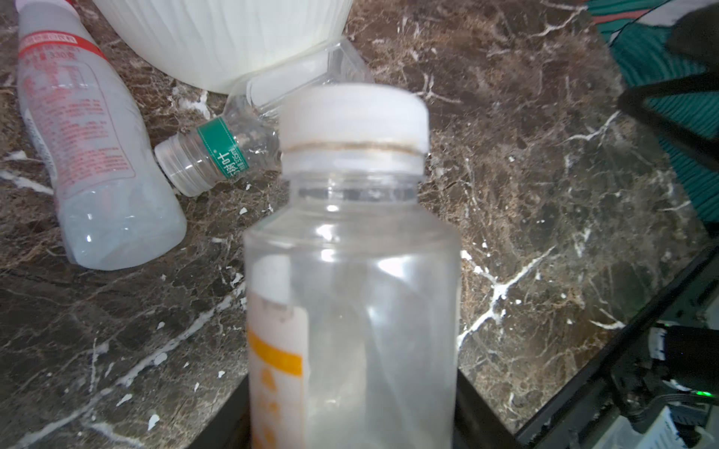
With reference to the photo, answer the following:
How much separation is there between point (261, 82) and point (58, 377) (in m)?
0.222

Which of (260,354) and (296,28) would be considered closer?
(260,354)

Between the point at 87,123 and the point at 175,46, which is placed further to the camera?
the point at 175,46

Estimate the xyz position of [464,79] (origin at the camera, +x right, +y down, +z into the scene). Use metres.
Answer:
(0.139, -0.162, 0.314)

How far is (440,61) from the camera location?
309 millimetres

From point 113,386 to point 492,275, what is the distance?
0.325 meters

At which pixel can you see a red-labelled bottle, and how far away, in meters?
[86, 147], 0.139 meters

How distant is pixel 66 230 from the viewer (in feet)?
0.439

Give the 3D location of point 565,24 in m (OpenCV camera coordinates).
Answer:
(0.342, -0.291, 0.404)

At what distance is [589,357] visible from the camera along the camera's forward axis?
0.281 metres

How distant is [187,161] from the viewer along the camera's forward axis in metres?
0.169

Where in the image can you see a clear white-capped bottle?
(349, 290)

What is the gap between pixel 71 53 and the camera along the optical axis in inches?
6.16

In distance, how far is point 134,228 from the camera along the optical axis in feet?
0.452

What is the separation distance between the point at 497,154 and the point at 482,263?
0.422 ft

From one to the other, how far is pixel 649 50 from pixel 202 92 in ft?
2.282

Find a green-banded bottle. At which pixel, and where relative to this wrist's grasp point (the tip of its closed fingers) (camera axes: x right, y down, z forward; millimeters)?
[222,156], offset (-92, -91, 82)

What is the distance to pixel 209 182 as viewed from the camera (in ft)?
0.601

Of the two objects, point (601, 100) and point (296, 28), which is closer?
point (296, 28)

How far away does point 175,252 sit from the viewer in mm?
191
